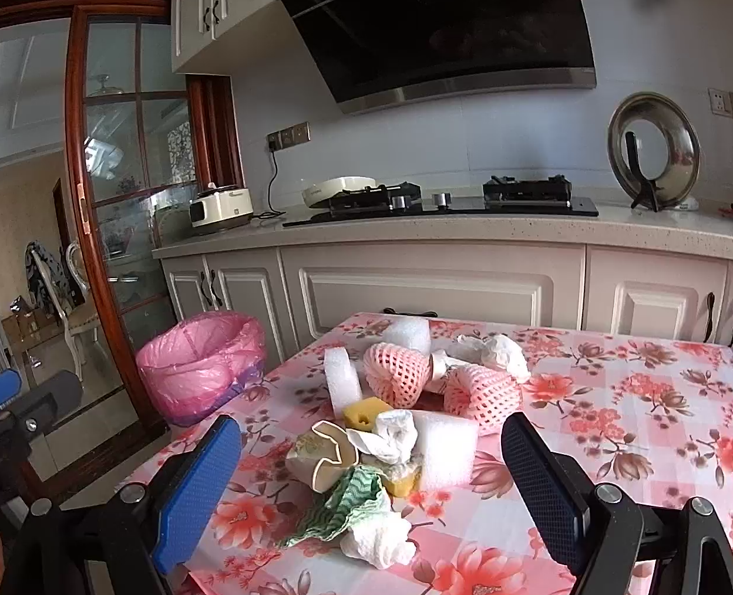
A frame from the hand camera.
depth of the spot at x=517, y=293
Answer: 0.66 m.
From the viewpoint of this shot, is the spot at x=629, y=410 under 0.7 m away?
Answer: Yep.
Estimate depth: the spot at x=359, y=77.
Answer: 1.10 m.
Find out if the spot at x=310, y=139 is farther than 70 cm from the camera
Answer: Yep.
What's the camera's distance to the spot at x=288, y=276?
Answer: 0.97 m.
